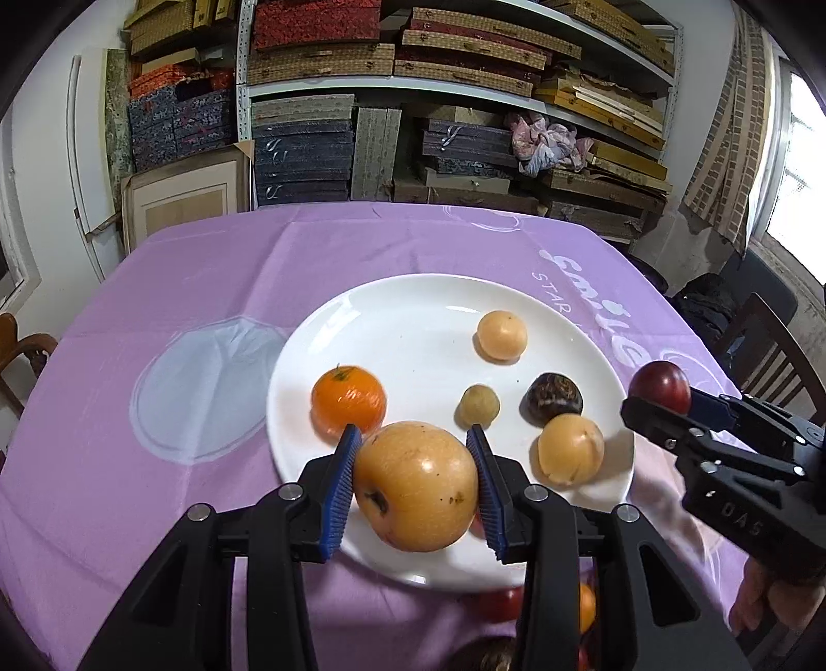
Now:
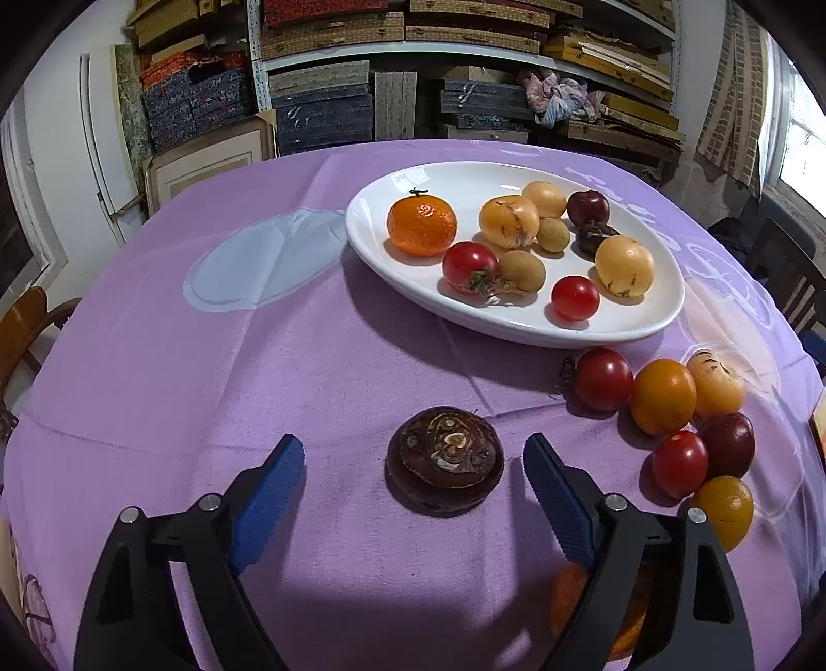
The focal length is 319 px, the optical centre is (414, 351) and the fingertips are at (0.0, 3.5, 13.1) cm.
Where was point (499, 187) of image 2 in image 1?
[455, 309]
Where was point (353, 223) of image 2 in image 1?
[276, 388]
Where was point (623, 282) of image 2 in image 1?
[562, 476]
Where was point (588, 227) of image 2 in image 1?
[542, 391]
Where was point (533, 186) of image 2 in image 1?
[491, 319]
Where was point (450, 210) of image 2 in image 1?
[380, 389]
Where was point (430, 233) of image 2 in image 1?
[356, 418]
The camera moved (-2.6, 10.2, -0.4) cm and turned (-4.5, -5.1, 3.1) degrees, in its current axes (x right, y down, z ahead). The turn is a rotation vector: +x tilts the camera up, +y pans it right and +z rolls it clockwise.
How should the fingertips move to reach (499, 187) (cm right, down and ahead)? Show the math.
In image 1: (455, 309)
Lens distortion: too large to triangulate
Depth by eye ≈ 28.5 cm
Right of the camera ≈ 8.7 cm
Down from the camera ≈ -16.7 cm
Offset = (right, down, depth) - fingertips = (8.7, -16.7, 28.5) - (0.0, 3.5, 13.1) = (8.7, -20.2, 15.4) cm
Would closing now pinch that exact spot? no
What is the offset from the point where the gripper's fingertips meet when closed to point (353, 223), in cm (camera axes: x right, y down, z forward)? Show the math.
In image 1: (276, 388)
Lens distortion: too large to triangulate
Depth by eye ≈ 19.0 cm
Right of the camera ≈ -3.9 cm
Down from the camera ≈ -8.2 cm
Offset = (right, down, depth) - fingertips = (-3.9, -8.2, 19.0) - (0.0, 3.5, 13.1) = (-3.9, -11.7, 5.9) cm
Would closing now pinch that exact spot? no
